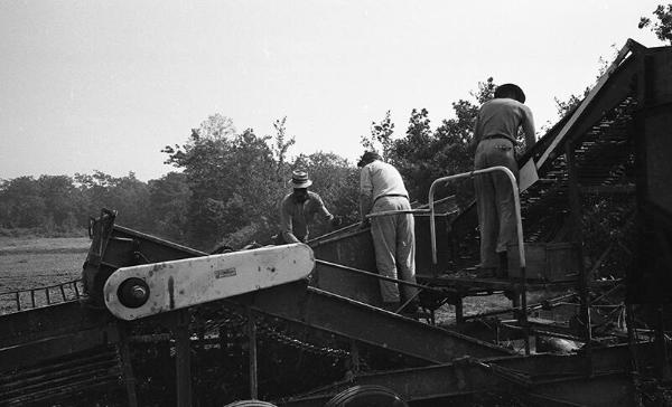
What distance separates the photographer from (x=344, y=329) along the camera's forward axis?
13.6 ft

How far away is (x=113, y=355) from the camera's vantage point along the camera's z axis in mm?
4301

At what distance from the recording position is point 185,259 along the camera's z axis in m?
3.64

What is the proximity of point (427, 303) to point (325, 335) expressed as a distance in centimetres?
280

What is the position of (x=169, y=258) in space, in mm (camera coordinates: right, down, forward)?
(-1149, 383, 3893)

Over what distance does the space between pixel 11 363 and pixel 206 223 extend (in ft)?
159

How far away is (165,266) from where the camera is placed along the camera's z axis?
140 inches

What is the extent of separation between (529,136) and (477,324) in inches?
84.5

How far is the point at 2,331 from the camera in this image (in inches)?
146

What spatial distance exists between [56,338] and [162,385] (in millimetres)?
1571

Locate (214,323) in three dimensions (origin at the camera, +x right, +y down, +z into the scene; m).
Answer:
(-1.03, 1.02, 4.76)

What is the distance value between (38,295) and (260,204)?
24.0m

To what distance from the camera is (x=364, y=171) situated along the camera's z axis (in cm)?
682

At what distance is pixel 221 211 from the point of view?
159 ft

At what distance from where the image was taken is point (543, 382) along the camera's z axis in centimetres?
432

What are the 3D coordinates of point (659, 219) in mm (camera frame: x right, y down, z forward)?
(2335, 117, 4070)

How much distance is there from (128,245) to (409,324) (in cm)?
210

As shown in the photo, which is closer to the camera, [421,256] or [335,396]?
[335,396]

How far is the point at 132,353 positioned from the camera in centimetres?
495

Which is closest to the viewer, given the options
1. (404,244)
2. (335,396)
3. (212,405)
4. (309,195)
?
(335,396)

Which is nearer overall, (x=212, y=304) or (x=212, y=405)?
(x=212, y=304)

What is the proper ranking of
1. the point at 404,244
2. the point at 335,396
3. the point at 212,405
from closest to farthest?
the point at 335,396 < the point at 212,405 < the point at 404,244

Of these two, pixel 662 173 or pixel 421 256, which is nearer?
pixel 662 173
